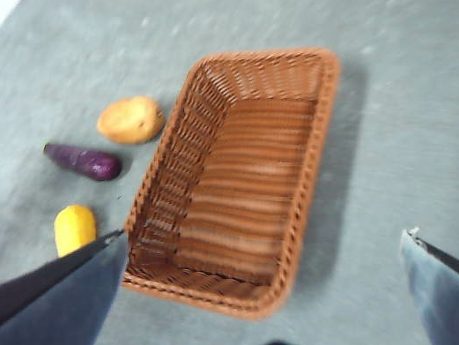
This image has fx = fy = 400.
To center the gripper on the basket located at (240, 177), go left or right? left
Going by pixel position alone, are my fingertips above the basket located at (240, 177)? no
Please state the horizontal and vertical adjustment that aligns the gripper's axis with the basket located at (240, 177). left: 3.7 cm / down: 11.1 cm
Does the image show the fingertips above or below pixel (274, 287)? above
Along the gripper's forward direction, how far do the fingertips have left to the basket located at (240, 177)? approximately 31.3 cm
